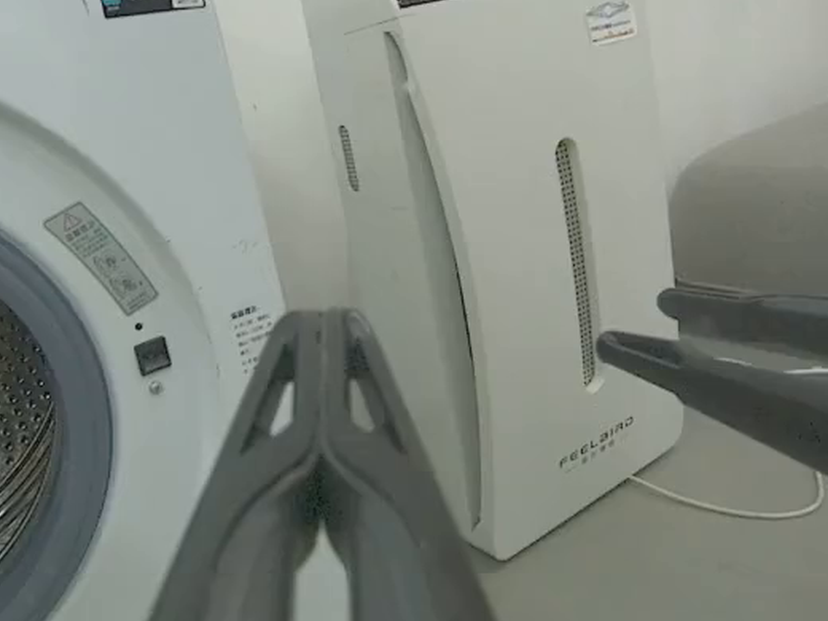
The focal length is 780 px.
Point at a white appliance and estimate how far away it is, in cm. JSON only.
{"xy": [475, 21], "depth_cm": 79.9}
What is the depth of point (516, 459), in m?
0.940
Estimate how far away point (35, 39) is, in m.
0.440
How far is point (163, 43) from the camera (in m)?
0.478
